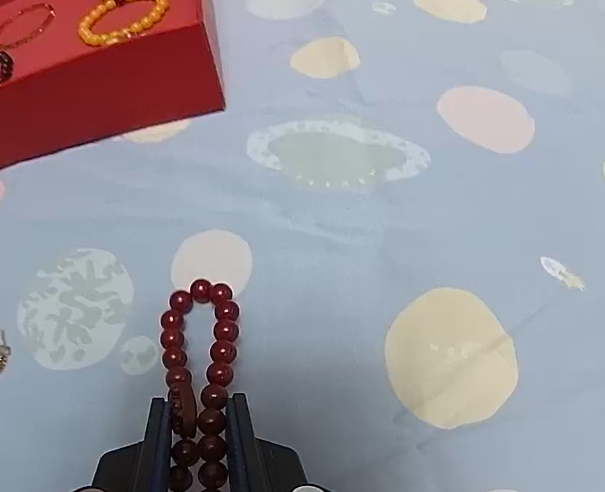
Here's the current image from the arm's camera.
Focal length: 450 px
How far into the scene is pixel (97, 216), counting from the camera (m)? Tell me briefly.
Pixel (97, 216) is at a depth of 0.173 meters.
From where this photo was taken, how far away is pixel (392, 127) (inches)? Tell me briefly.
Pixel (392, 127) has a depth from the camera of 7.5 inches.
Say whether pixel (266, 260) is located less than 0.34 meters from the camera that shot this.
Yes.
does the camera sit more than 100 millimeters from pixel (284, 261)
Yes.
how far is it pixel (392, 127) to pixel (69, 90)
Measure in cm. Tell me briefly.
Measured point to point, pixel (392, 127) and pixel (69, 90) are 13.8 centimeters apart.
